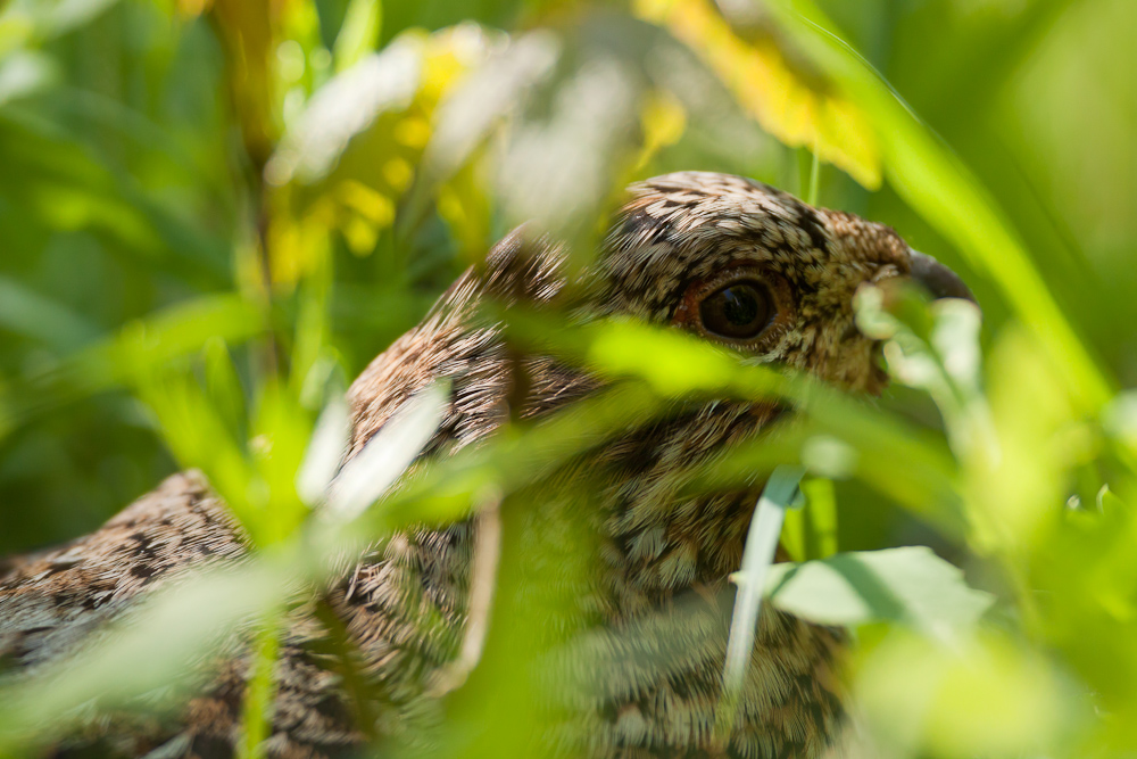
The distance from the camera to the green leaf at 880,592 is 7 inches.
